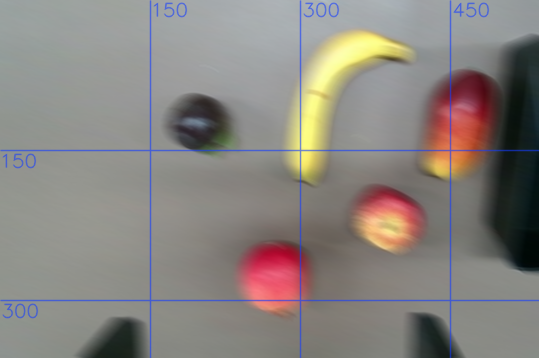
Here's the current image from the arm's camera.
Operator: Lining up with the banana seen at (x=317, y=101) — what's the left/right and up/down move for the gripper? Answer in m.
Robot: Right: 0.019 metres, then up: 0.089 metres.
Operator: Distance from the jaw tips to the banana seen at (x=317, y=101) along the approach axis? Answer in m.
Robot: 0.344 metres.
